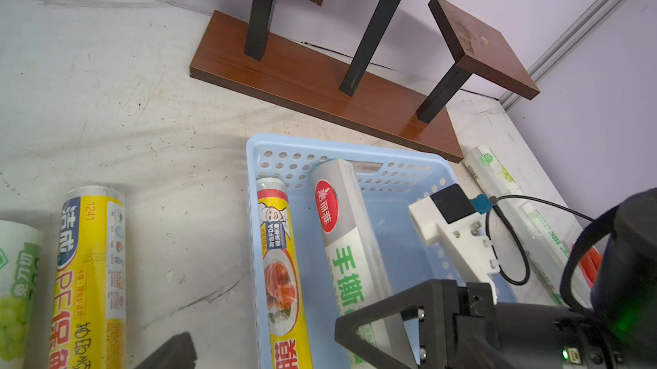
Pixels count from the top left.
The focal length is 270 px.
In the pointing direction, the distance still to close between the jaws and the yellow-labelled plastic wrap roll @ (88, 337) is 57 millimeters.
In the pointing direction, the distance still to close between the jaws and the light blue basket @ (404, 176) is 265 millimeters.
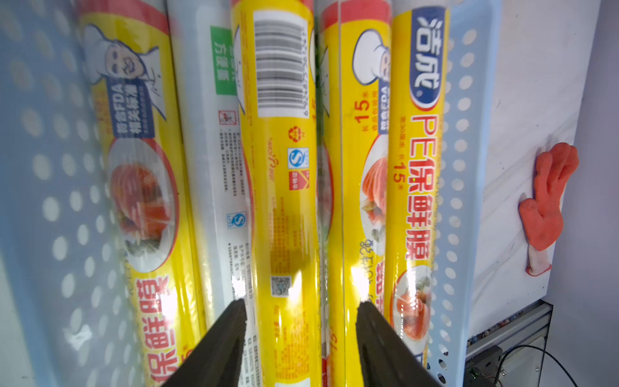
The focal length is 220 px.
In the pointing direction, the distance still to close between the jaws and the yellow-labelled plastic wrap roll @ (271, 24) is 53 millimeters.
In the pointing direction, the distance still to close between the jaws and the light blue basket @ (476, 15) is 130 millimeters.
